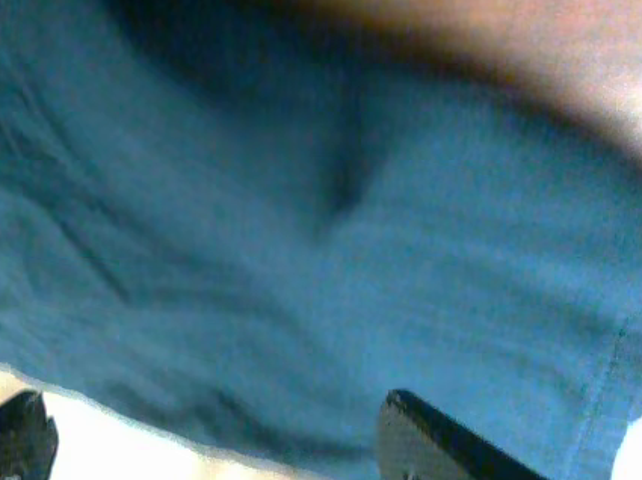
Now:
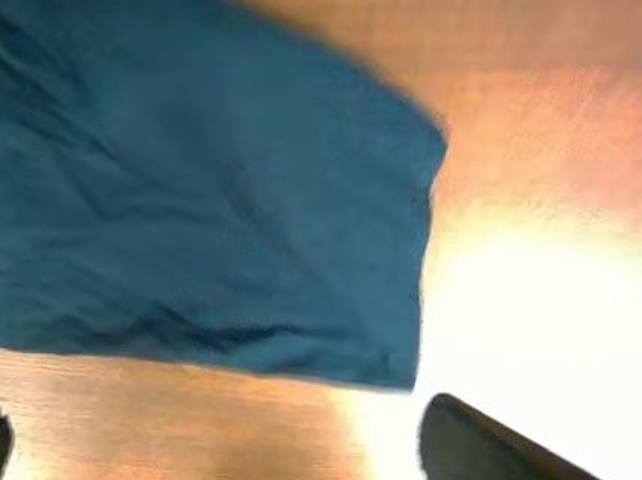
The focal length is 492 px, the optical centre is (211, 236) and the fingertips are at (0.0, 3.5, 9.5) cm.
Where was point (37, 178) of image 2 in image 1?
[49, 245]
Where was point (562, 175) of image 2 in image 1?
out of view
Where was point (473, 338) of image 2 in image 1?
out of view
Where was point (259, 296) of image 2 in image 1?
[330, 406]
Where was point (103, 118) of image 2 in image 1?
[104, 182]
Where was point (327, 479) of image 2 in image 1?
out of view
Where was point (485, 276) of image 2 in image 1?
out of view
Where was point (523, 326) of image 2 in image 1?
out of view
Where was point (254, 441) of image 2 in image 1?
out of view
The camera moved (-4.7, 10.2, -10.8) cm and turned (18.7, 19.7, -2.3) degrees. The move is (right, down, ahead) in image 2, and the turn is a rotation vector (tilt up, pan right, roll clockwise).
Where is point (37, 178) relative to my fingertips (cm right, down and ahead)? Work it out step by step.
Match in image 1: (49, 245)
Lens distortion: small
Without the rotation = (49, 245) rotated by (-18.7, -19.7, 2.3) degrees = (-199, 422)
Disparity in y = 422 − 178 = 244 px
Pixels from centre = 422 − 236 = 186 px
Depth = (focal length × move down − pixels from centre × move ahead) / disparity = (492 × 10.2 − 186 × (-10.8)) / 244 = (5018.4 − (-2008.8)) / 244 = 7027.2 / 244 = 28.8 cm
Right of the camera = (x − centre x) × depth / focal length = (37 − 211) × 28.8 / 492 = -10.2 cm
Down from the camera = (y − centre y) × depth / focal length = (178 − 236) × 28.8 / 492 = -3.4 cm
Offset = (right, down, depth) − fingertips = (-10.2, -3.4, 28.8) − (0.0, 3.5, 9.5) = (-10.2, -6.9, 19.3) cm
Between the fingers? no
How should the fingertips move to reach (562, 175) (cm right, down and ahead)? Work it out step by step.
Match in image 1: out of view, so can't triangulate
Depth ≈ 24.6 cm
Right of the camera ≈ 17.8 cm
Down from the camera ≈ -3.1 cm
Offset = (right, down, depth) − fingertips = (17.8, -3.1, 24.6) − (0.0, 3.5, 9.5) = (17.8, -6.6, 15.1) cm
Between the fingers? no
